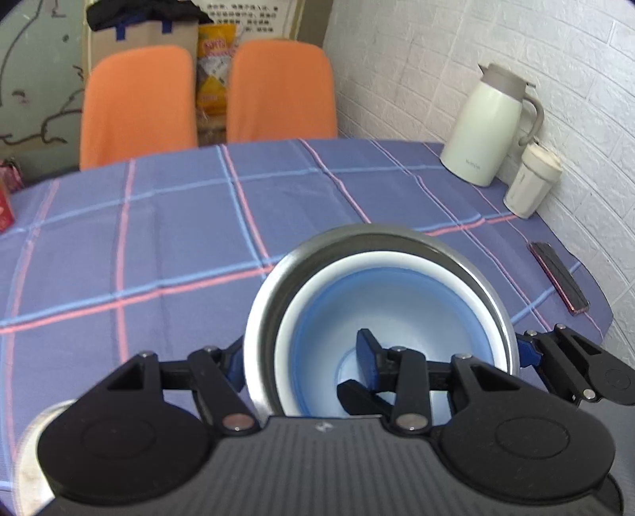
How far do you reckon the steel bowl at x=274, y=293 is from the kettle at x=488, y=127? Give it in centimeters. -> 55.6 centimeters
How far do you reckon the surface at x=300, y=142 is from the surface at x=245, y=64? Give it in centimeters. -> 48.0 centimeters
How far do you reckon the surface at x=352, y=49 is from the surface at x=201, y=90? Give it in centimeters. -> 61.8 centimeters
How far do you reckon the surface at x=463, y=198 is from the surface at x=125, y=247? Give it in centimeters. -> 53.0 centimeters
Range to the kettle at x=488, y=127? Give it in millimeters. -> 470 millimeters
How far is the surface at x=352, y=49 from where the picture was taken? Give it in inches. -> 37.2 inches
